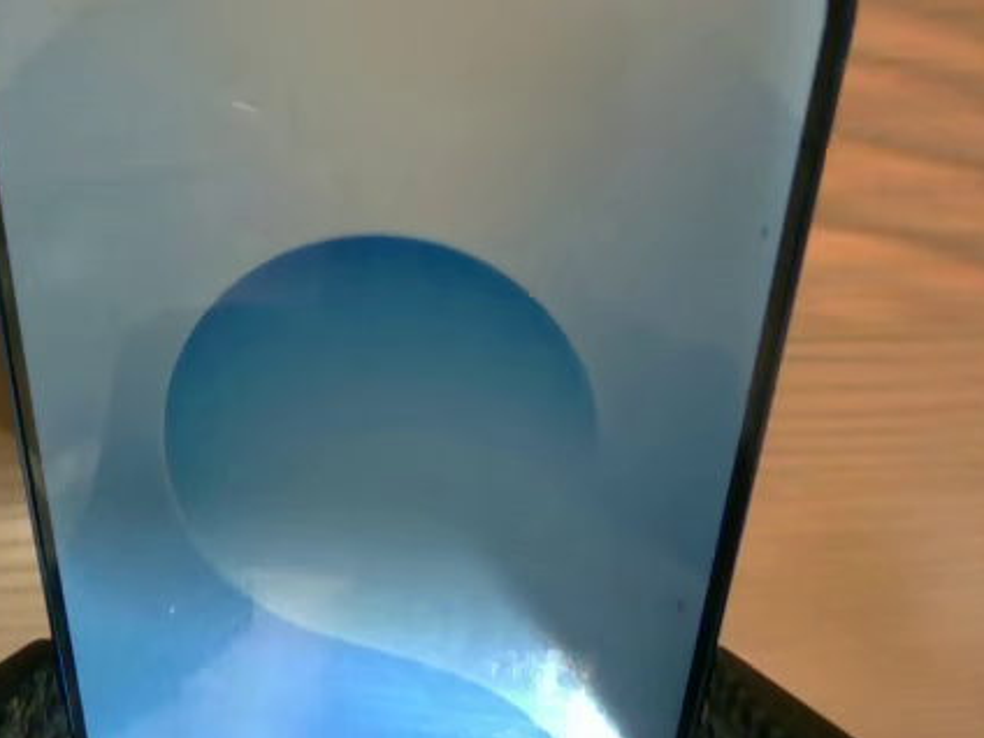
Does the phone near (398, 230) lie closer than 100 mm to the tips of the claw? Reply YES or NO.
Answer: YES
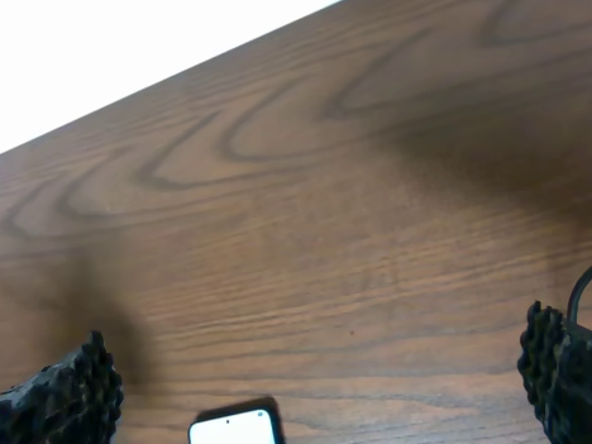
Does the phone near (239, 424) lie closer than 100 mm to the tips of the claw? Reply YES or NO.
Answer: NO
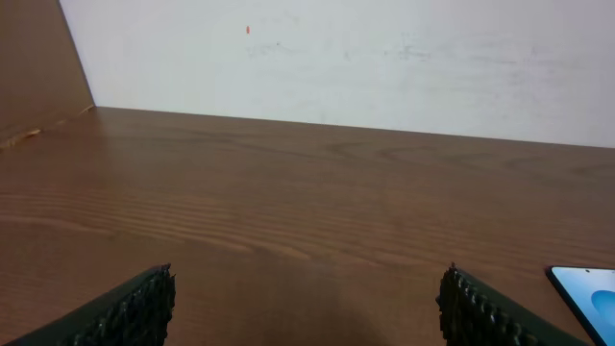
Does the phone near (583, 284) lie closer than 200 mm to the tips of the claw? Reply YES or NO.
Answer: NO
